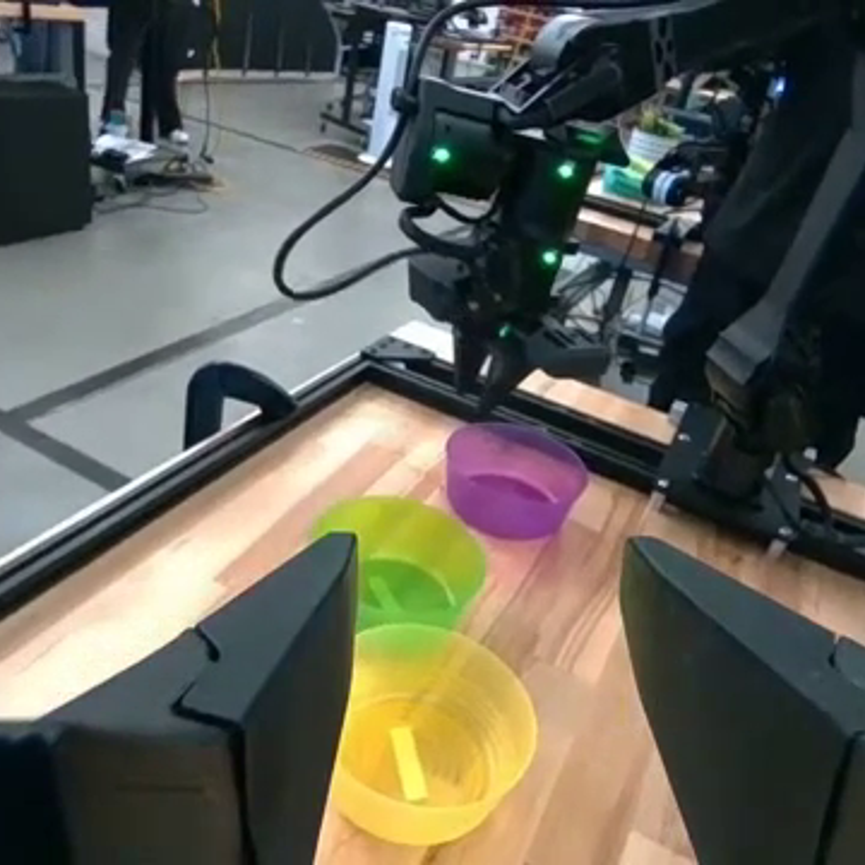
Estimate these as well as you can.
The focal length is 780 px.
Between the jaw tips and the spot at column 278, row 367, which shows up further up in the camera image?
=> the spot at column 278, row 367
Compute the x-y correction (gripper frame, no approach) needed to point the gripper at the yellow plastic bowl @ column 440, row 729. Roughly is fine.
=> 7 millimeters left and 249 millimeters down
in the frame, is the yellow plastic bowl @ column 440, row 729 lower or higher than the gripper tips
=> lower
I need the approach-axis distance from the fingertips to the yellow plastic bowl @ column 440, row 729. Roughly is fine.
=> 261 millimeters
